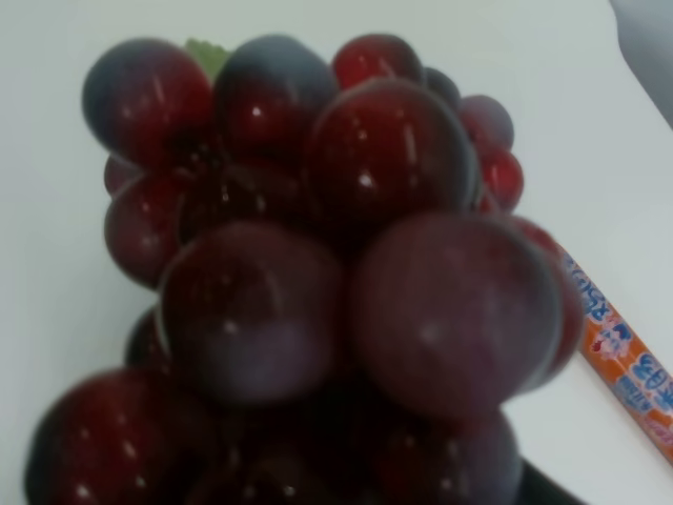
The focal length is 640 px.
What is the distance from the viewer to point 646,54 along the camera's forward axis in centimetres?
42.3

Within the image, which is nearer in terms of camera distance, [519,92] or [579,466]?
[579,466]

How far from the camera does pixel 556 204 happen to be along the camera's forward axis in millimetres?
367

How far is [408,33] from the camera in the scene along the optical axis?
1.288 feet

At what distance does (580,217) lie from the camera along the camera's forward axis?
0.367m

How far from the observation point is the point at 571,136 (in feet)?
1.267

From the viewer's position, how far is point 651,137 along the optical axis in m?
0.397

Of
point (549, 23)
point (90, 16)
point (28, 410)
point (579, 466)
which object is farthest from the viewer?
point (549, 23)

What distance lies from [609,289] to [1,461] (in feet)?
0.999

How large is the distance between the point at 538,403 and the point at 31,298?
0.800 feet

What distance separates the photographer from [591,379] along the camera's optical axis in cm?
33.2

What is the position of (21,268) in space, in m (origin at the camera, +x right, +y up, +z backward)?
(-0.146, -0.001, -0.295)

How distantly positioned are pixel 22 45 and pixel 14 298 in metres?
0.142

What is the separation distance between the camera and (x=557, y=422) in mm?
319

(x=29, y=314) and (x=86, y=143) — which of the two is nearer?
(x=29, y=314)

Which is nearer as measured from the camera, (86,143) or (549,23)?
(86,143)

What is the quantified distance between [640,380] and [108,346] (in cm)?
24.9

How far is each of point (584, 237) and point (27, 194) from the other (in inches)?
11.40

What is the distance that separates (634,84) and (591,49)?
35 mm

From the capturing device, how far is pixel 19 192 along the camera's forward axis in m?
0.309

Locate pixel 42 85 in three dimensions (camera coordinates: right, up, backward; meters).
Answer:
(-0.155, 0.093, -0.335)

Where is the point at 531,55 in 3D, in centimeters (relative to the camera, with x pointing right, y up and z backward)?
(11.6, 13.0, -40.2)

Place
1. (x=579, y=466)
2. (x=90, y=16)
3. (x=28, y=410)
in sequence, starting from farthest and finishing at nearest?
(x=90, y=16)
(x=579, y=466)
(x=28, y=410)
